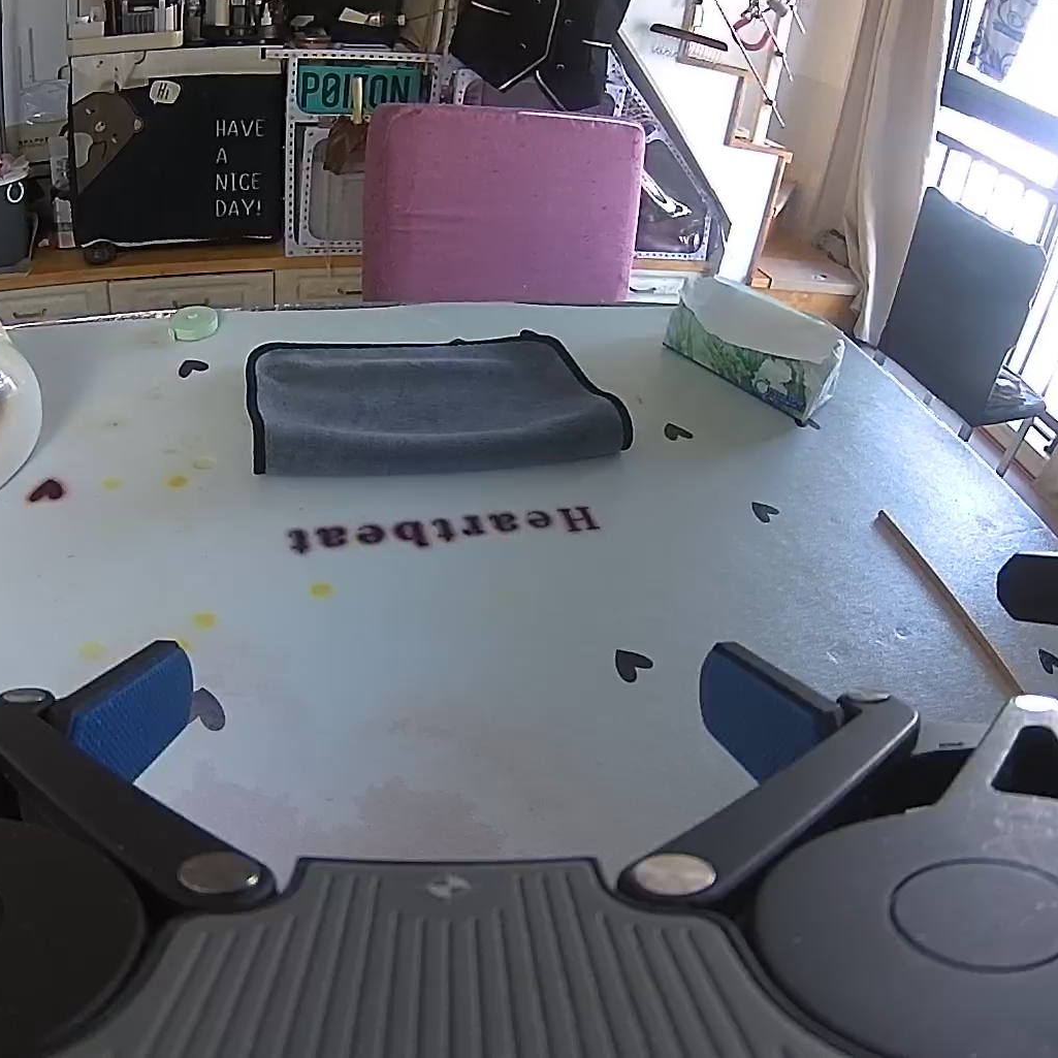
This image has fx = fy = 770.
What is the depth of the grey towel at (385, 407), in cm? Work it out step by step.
Actual span ≈ 30.1 cm
Edges: (248, 414), (615, 396)
Apparent span = sqrt((615 - 248)^2 + (414 - 396)^2) = 367 px
Distance from the camera = focal length * actual span / apparent span = 770 * 30.1 / 367 = 63.2 cm
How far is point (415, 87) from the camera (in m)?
1.90
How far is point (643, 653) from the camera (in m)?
0.46
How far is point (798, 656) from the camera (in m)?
0.47
